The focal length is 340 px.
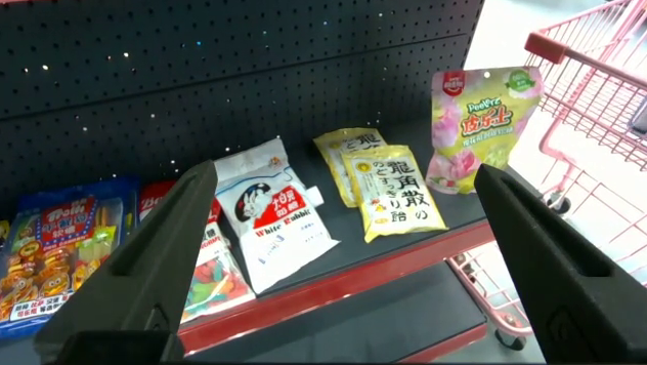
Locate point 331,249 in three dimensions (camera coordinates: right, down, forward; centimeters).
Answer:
(1.1, 9.9, 49.3)

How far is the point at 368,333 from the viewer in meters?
0.796

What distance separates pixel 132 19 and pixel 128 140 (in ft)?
0.605

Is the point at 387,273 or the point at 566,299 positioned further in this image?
the point at 387,273

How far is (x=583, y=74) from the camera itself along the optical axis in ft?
1.662

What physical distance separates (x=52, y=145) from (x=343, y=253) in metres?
0.460

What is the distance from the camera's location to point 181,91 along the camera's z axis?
20.39 inches

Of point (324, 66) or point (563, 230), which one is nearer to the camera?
point (563, 230)

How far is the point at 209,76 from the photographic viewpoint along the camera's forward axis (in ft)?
1.704

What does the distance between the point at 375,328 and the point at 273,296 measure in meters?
0.447

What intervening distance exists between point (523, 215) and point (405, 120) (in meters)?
0.650

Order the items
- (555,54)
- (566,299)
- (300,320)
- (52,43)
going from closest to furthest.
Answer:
1. (566,299)
2. (52,43)
3. (555,54)
4. (300,320)

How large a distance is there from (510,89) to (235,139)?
1.478 ft

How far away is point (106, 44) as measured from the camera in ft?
1.460

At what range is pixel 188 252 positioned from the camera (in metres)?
0.101

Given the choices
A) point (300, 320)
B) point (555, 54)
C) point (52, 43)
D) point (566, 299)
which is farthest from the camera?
point (300, 320)

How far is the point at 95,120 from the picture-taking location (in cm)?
49.7

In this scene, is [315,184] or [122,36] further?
[315,184]

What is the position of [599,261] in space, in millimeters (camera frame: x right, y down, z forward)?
(68, 20, 82)

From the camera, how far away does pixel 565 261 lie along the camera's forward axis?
82 mm

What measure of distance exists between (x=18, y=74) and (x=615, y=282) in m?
0.599

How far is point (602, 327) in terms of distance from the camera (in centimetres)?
6.8

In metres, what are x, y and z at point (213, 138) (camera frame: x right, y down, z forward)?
(-0.193, -0.076, 0.588)
